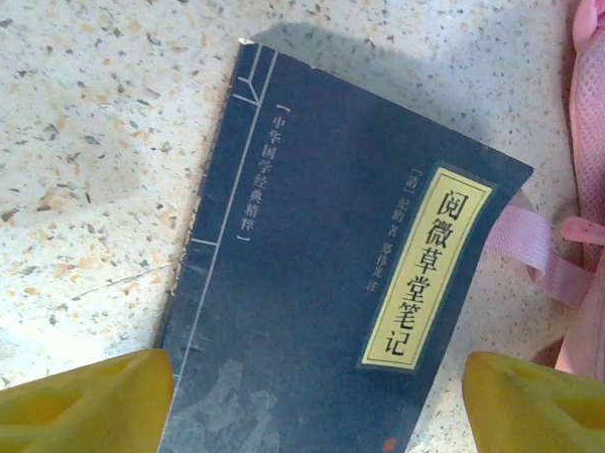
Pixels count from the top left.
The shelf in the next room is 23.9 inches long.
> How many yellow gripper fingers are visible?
Two
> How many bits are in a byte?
Eight
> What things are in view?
A dark blue book, a pink item with straps, yellow gripper fingers, a speckled surface
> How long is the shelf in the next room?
23.9 inches
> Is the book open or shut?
Shut
> Report the point-to-point distance between the pink strap @ (x=527, y=251) and the surface at (x=189, y=392). (in inches)
~7.2 in.
